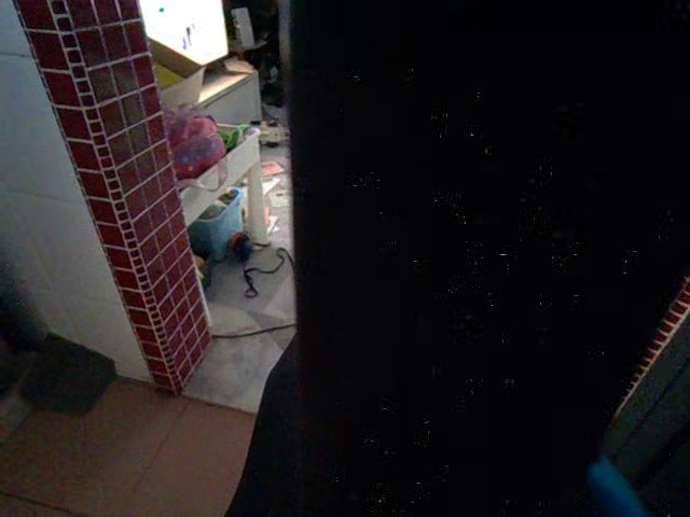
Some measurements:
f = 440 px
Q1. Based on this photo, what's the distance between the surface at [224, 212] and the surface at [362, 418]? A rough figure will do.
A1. 131 cm.

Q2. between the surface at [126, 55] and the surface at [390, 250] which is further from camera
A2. The surface at [126, 55].

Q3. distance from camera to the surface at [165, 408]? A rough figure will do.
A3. 96 cm.

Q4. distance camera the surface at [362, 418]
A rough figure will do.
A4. 7 cm.

